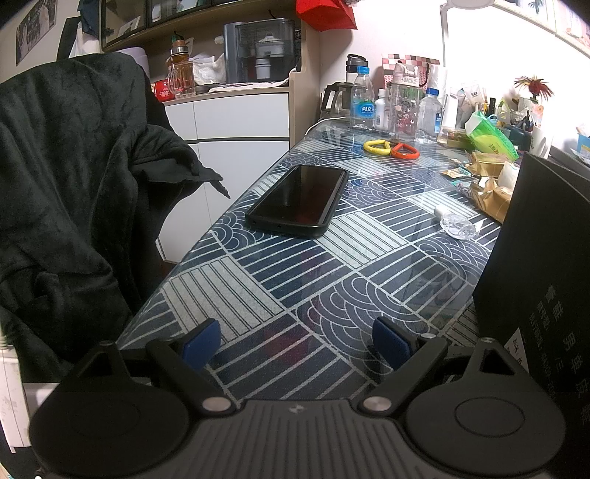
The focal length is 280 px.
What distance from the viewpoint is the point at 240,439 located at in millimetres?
48

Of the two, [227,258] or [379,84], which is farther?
[379,84]

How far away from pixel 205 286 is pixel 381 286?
0.129m

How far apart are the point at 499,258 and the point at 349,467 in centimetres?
16.1

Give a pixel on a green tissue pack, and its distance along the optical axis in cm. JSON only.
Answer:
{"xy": [490, 136], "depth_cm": 47.2}

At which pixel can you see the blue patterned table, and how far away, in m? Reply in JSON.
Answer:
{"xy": [332, 258], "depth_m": 0.221}

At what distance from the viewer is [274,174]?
0.370 m

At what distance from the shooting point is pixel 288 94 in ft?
2.169

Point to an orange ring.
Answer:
(405, 150)

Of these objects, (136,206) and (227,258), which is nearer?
(227,258)

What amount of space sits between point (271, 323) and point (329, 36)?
1115mm

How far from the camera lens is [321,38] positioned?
2.676 feet

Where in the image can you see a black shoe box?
[538, 276]

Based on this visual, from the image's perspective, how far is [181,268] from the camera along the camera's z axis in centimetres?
21.3

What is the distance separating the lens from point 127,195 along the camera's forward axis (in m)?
0.256

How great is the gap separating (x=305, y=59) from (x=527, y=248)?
2.861ft

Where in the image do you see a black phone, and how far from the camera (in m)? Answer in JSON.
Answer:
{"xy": [298, 199], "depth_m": 0.282}

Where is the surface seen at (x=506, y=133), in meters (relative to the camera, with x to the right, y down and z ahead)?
(0.658, -0.391, 0.603)

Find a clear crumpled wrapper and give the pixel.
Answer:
[458,224]

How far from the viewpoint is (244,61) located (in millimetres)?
720

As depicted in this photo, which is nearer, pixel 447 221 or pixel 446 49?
pixel 447 221

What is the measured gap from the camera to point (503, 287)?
129 millimetres

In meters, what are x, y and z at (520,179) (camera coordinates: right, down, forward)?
(0.129, -0.046, 0.114)
